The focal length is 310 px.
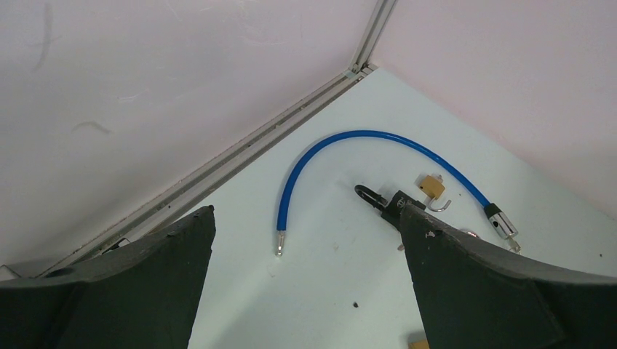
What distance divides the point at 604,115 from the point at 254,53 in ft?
2.022

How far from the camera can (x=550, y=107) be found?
59.1cm

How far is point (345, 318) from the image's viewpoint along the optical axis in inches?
14.27

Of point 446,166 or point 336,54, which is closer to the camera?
point 446,166

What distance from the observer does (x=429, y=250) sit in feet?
0.371

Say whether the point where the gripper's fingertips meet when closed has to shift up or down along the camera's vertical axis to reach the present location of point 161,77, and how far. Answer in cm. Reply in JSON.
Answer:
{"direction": "up", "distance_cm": 11.7}

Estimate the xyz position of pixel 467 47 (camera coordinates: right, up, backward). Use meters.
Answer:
(0.311, 0.253, -0.617)

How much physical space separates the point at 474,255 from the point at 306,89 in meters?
0.577

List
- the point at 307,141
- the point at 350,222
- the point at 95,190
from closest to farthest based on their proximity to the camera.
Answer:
the point at 95,190 < the point at 350,222 < the point at 307,141

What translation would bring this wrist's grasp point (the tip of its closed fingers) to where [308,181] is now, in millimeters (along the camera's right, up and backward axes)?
(-2, 9, -319)

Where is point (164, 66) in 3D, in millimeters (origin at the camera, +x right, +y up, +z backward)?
(-144, 107, -308)

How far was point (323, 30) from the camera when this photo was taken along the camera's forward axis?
529 millimetres

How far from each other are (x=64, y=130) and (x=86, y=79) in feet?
0.164

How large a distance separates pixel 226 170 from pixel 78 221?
0.184m

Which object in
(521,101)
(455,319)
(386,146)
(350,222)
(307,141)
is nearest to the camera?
(455,319)

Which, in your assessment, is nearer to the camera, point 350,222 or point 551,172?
point 350,222

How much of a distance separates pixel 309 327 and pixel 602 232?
611 millimetres

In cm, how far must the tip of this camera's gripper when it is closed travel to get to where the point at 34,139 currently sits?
24.5

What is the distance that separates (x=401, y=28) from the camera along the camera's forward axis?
672 mm

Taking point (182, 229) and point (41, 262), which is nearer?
point (182, 229)

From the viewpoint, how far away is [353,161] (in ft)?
1.703

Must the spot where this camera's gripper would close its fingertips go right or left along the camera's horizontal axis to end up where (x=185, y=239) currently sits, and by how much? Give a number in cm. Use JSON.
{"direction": "left", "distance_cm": 4.4}

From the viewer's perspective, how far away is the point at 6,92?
0.698 feet

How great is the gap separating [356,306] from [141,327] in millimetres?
329

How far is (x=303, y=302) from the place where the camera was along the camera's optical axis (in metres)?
0.361

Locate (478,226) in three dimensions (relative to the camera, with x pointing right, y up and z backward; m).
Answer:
(0.274, -0.084, -0.509)

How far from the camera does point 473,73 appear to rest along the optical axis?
2.083 feet
